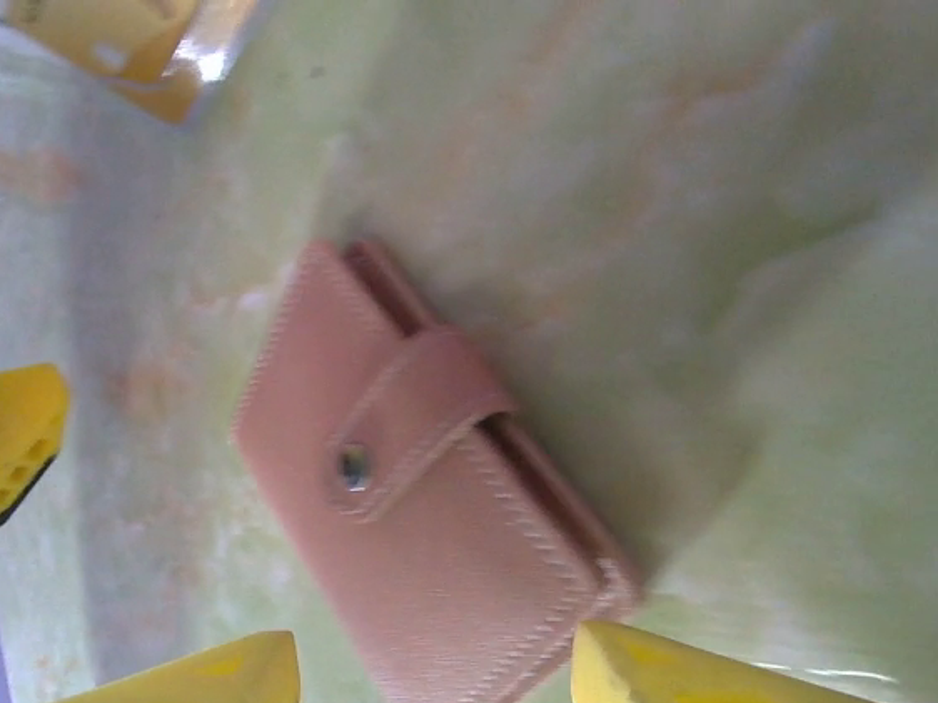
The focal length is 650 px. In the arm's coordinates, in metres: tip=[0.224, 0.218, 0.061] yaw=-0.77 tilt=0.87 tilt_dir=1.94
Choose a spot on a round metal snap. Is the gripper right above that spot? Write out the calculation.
Round metal snap: pixel (356, 468)
Going straight down, the gripper lands at: (557, 596)
Error right in the picture ≈ -0.049 m
Error up in the picture ≈ 0.017 m
Picture right, in the arm's axes = (cos(yaw), sin(yaw)) = (cos(-0.77), sin(-0.77)) = (0.718, -0.696)
Picture up, in the arm's axes = (-sin(yaw), cos(yaw)) = (0.696, 0.718)
Move = error right · picture right + error up · picture up = -0.049 · (0.718, -0.696) + 0.017 · (0.696, 0.718) = (-0.023, 0.046) m
New position = tip + move = (0.224, 0.218) + (-0.023, 0.046) = (0.201, 0.264) m
Distance to move = √((-0.023)² + 0.046²) = 0.051 m
Lined up (within 0.02 m)? 0.051 ≥ 0.02, so no
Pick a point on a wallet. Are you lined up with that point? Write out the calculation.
Wallet: pixel (456, 555)
Going straight down, the gripper lands at: (557, 596)
Error right in the picture ≈ -0.023 m
Error up in the picture ≈ 0.002 m
Picture right, in the arm's axes = (cos(yaw), sin(yaw)) = (cos(-0.77), sin(-0.77)) = (0.718, -0.696)
Picture up, in the arm's axes = (-sin(yaw), cos(yaw)) = (0.696, 0.718)
Move = error right · picture right + error up · picture up = -0.023 · (0.718, -0.696) + 0.002 · (0.696, 0.718) = (-0.015, 0.017) m
New position = tip + move = (0.224, 0.218) + (-0.015, 0.017) = (0.209, 0.235) m
Distance to move = √((-0.015)² + 0.017²) = 0.023 m
Lined up (within 0.02 m)? 0.023 ≥ 0.02, so no
